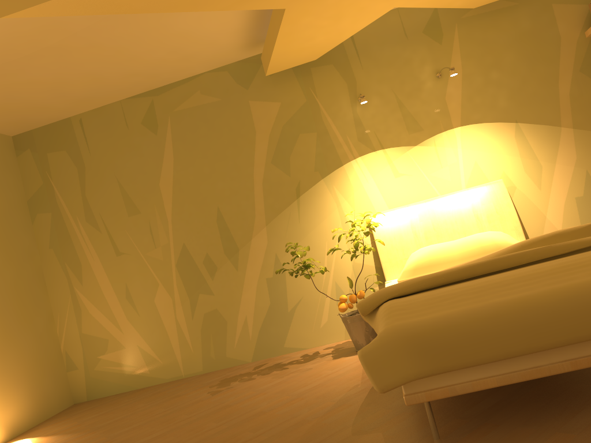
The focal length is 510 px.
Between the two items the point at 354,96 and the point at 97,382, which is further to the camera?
the point at 97,382

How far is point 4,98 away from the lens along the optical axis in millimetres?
3754

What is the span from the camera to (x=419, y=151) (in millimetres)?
3943

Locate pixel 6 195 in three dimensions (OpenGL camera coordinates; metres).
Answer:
(-2.40, 0.22, -4.26)

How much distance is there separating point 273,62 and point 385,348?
268 cm

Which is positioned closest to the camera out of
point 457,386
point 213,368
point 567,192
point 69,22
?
point 457,386

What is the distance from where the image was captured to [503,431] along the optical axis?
1.70 metres

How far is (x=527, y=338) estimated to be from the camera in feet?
5.15

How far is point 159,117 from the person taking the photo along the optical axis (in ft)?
14.1

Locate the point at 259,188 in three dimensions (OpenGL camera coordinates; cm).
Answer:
(-29, 27, -415)

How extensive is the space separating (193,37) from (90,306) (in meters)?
2.39

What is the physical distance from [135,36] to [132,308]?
2.18m

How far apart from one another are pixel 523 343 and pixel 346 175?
2585mm

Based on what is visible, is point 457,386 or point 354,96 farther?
point 354,96

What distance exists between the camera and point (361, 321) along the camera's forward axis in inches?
134

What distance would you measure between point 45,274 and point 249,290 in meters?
1.83

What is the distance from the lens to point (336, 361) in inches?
132

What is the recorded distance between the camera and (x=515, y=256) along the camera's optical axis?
2.33 meters

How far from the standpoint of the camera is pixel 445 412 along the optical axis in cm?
199

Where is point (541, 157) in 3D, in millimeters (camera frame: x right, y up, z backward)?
(1822, 473, -3797)

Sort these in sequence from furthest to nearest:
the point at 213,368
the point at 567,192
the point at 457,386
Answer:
the point at 213,368 → the point at 567,192 → the point at 457,386

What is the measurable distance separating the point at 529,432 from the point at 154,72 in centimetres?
351

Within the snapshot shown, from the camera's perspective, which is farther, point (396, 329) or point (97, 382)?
point (97, 382)
